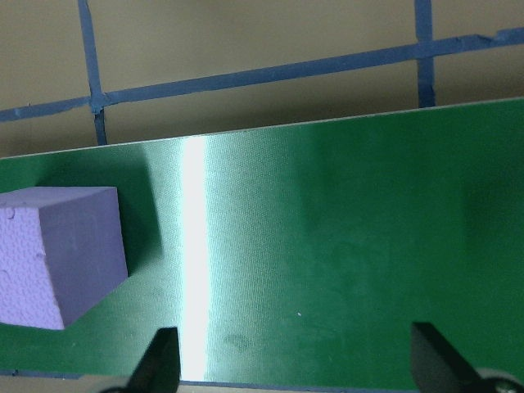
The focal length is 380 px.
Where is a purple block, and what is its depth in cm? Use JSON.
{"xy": [56, 254], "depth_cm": 18.3}
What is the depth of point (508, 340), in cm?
18.6
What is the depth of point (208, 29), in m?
0.266
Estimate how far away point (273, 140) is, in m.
0.196
